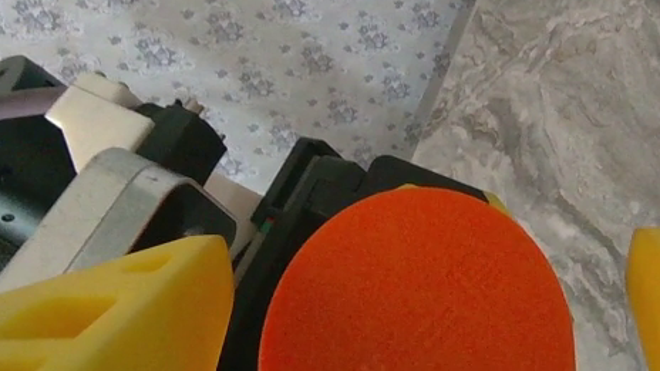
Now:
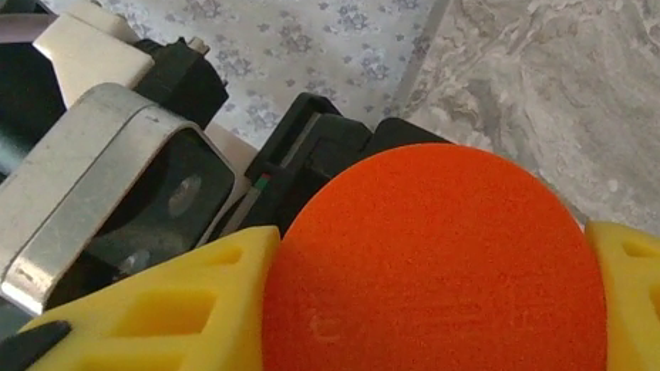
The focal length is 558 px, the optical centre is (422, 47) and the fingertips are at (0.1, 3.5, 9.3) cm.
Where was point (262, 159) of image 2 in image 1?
[266, 204]
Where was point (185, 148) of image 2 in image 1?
[184, 202]
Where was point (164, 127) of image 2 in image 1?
[162, 185]
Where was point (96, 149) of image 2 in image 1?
[102, 211]
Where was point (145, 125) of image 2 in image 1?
[146, 185]
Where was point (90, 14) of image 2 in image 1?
[95, 85]
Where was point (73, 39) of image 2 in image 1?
[80, 108]
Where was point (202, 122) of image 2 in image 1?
[201, 177]
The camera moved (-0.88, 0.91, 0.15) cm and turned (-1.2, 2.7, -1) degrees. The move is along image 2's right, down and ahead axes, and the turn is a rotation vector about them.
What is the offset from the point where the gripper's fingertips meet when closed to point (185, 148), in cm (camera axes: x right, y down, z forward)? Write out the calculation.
Same point in image 1: (184, 202)
Lens distortion: small
Without the rotation = (184, 202) rotated by (1.2, -2.7, 1) degrees = (151, 188)
Parallax in y = 188 − 148 = 40 px
Pixels from centre = 188 − 47 = 141 px
Depth = (focal length × move down − pixels from centre × move ahead) ÷ parallax = (558 × 0.91 − 141 × 0.15) ÷ 40 = (507.78 − 21.15) ÷ 40 = 486.63 ÷ 40 = 12.2 cm
Right of the camera = (x − centre x) × depth ÷ focal length = (185 − 422) × 12.2 ÷ 558 = -5.2 cm
Down from the camera = (y − centre y) × depth ÷ focal length = (148 − 47) × 12.2 ÷ 558 = 2.2 cm
From the fingertips = (right, down, depth) − fingertips = (-5.2, 2.2, 12.2) − (0.1, 3.5, 9.3) = (-5.3, -1.3, 2.9) cm
Would the fingertips close on that exact spot? no
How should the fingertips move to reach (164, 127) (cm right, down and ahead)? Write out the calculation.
Same point in image 1: (162, 185)
Lens distortion: small
Without the rotation = (162, 185) rotated by (1.2, -2.7, 1) degrees = (128, 171)
Parallax in y = 171 − 127 = 44 px
Pixels from centre = 171 − 47 = 124 px
Depth = (focal length × move down − pixels from centre × move ahead) ÷ parallax = (558 × 0.91 − 124 × 0.15) ÷ 44 = (507.78 − 18.6) ÷ 44 = 489.18 ÷ 44 = 11.1 cm
Right of the camera = (x − centre x) × depth ÷ focal length = (164 − 422) × 11.1 ÷ 558 = -5.1 cm
Down from the camera = (y − centre y) × depth ÷ focal length = (127 − 47) × 11.1 ÷ 558 = 1.6 cm
From the fingertips = (right, down, depth) − fingertips = (-5.1, 1.6, 11.1) − (0.1, 3.5, 9.3) = (-5.2, -1.9, 1.8) cm
Would the fingertips close on that exact spot? no
